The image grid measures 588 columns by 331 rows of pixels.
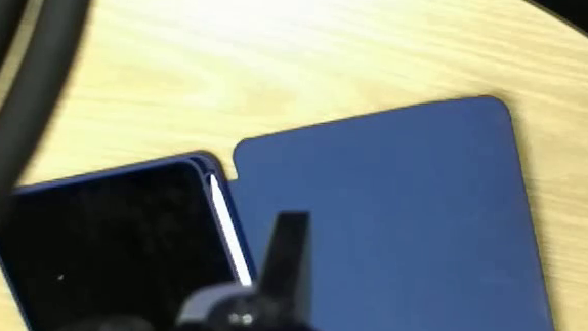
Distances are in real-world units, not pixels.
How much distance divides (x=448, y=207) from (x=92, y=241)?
25.9 cm

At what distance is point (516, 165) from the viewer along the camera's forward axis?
1.547 ft

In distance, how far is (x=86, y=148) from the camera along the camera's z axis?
55.0 cm

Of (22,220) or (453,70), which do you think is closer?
(453,70)

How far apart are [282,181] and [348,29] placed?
113mm

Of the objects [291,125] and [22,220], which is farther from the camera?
[22,220]

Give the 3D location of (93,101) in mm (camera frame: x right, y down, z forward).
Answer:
(-137, -44, 536)

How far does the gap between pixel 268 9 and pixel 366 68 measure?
0.072m

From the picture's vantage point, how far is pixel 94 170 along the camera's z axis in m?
0.554

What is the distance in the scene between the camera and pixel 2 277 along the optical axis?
0.599m

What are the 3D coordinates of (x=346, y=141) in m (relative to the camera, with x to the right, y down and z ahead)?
(0.035, -0.016, 0.492)

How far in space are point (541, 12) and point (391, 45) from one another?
9.4cm

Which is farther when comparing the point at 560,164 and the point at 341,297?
the point at 341,297

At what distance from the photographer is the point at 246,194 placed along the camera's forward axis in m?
0.520

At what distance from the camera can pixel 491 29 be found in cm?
45.2

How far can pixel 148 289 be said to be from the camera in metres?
0.571

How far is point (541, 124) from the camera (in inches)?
18.36
